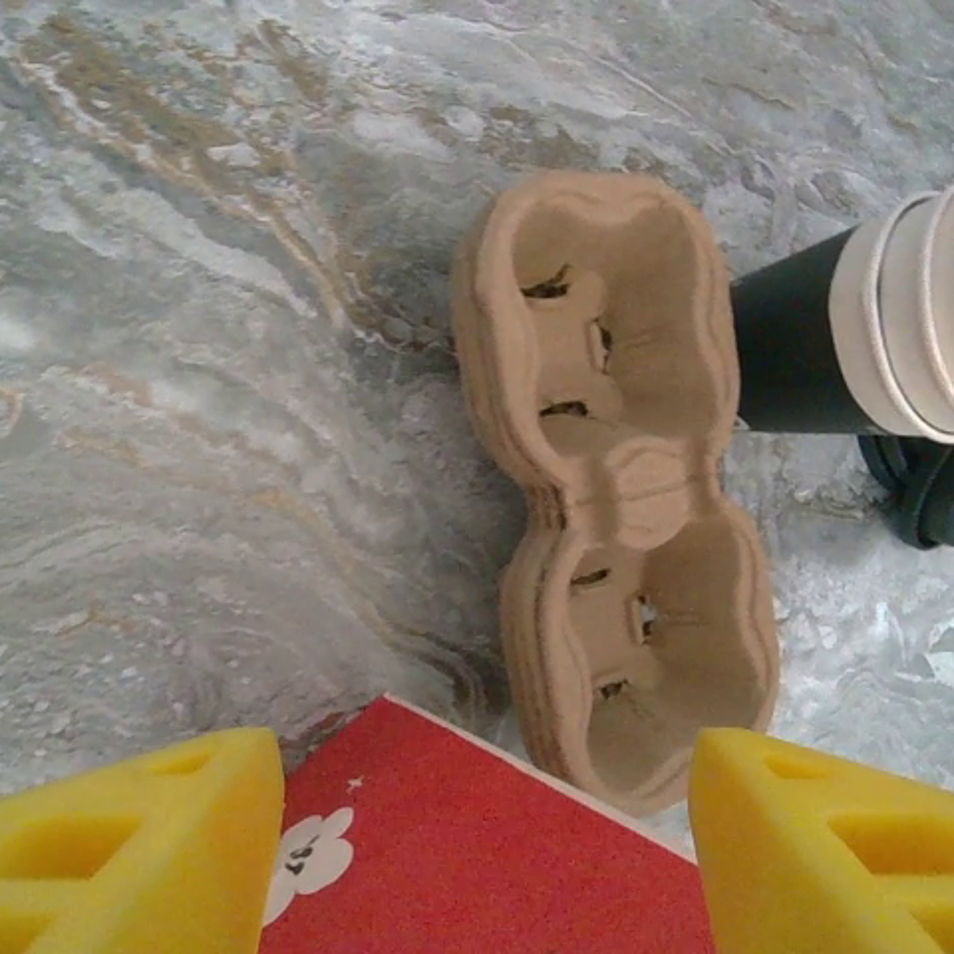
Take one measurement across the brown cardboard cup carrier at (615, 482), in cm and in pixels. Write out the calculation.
True size ≈ 21.1 cm
Opposite edges: (572, 173), (660, 807)
Size in the image = √((660 - 572)² + (807 - 173)²) = 640 px
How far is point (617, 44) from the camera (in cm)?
34.4
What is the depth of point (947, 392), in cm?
24.1
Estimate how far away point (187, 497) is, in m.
0.248
